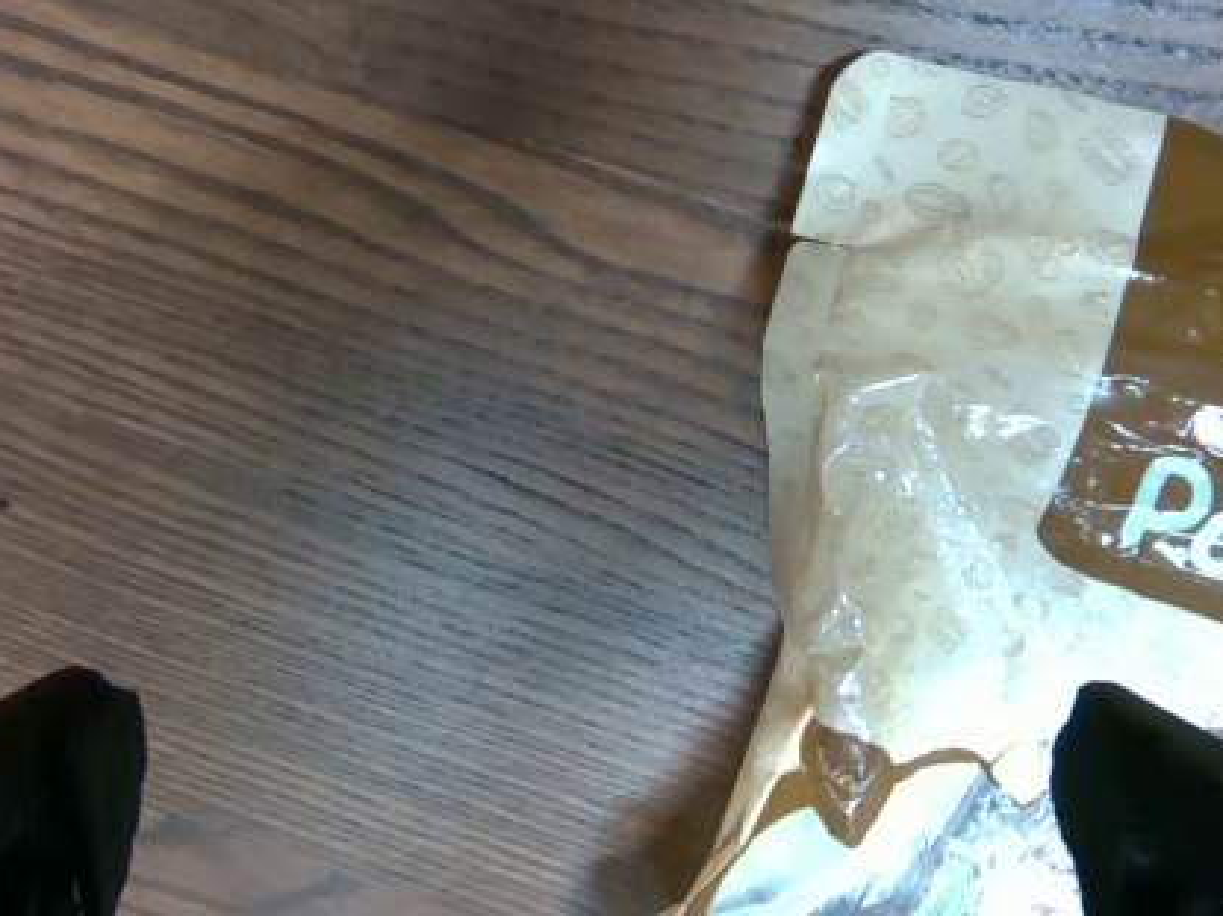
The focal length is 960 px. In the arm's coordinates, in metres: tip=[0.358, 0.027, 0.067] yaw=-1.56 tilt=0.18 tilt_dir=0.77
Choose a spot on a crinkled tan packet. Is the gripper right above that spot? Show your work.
Crinkled tan packet: at (1150, 434)
Spot straight below the gripper: (637, 448)
Offset right in the image: about 0.082 m
Offset up in the image: about 0.008 m
Image right, in the arm's axes = (cos(yaw), sin(yaw)) = (cos(-1.56), sin(-1.56)) = (0.011, -1.000)
Image up, in the arm's axes = (-sin(yaw), cos(yaw)) = (1.000, 0.011)
Move = offset right * image right + offset up * image up = 0.082 * (0.011, -1.000) + 0.008 * (1.000, 0.011) = (0.009, -0.082) m
New position = tip + move = (0.358, 0.027) + (0.009, -0.082) = (0.367, -0.055) m
Distance to move = sqrt(0.009^2 + (-0.082)^2) = 0.082 m
Lined up (within 0.02 m)? 0.082 >= 0.02, so no
